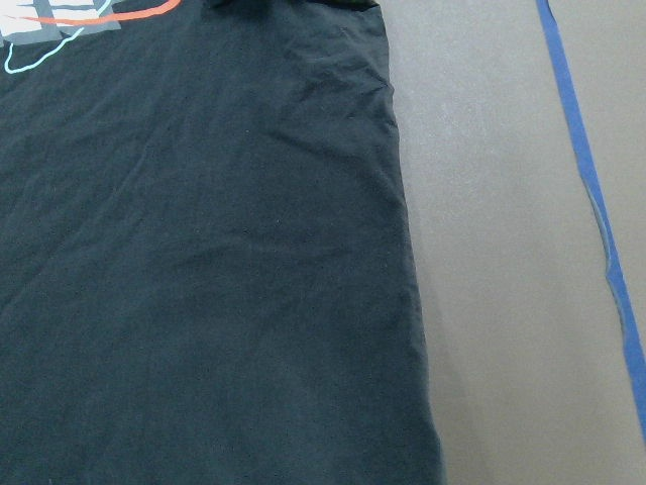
Prompt: How far into the scene is the point at (186, 285), counting from the camera? Measure in millimeters. Just the number.
Response: 293

Prompt: Measured from the camera, is the point at (522, 329) farther than the point at (23, 281)? Answer yes or no.
Response: no

Prompt: Ranking the point at (32, 184) and the point at (496, 185) by distance from the camera, which comes out farther?
Response: point at (32, 184)

Prompt: What distance separates the point at (447, 170) from the camera? Measure in millimeters. Just the number.
Response: 299

Prompt: Depth estimate for the point at (547, 71), please. Measure in millimeters. Just the number.
Response: 313

Prompt: Could you work out the distance between the point at (547, 71) and the point at (522, 329)? Measure in millimeters. Just the number.
Response: 176

